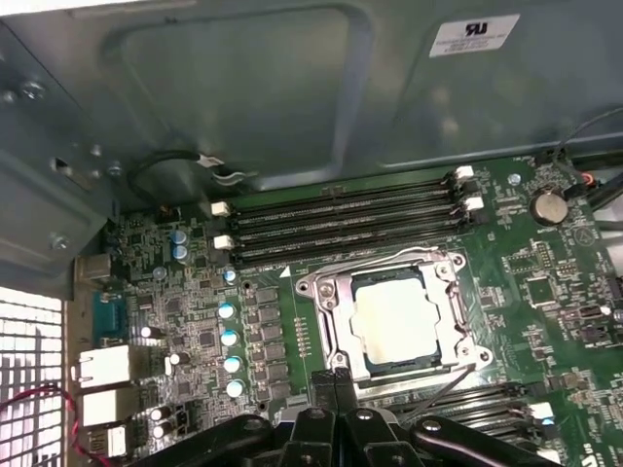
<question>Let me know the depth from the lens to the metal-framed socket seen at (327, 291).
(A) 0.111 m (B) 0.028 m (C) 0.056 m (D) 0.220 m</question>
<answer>D</answer>
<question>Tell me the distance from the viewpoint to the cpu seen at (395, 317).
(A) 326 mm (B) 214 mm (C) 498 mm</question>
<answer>B</answer>
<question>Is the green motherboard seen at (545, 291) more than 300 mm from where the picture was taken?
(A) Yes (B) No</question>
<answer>B</answer>
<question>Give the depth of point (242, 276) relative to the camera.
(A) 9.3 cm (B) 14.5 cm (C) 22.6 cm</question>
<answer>C</answer>
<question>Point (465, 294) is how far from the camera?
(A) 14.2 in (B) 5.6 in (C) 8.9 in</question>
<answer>C</answer>
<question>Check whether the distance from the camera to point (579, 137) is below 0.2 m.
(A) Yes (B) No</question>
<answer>B</answer>
